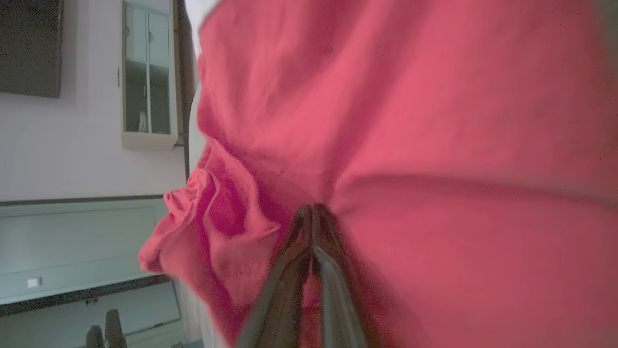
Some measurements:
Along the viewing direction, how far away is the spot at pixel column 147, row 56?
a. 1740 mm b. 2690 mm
a

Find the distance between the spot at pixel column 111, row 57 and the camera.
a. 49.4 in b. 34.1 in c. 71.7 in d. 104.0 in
c

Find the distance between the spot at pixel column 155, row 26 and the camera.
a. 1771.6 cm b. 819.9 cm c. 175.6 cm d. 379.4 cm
c

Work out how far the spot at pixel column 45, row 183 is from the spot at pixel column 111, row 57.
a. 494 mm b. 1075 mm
b

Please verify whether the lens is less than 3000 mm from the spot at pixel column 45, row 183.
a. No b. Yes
b

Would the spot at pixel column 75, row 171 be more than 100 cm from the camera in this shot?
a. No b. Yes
b

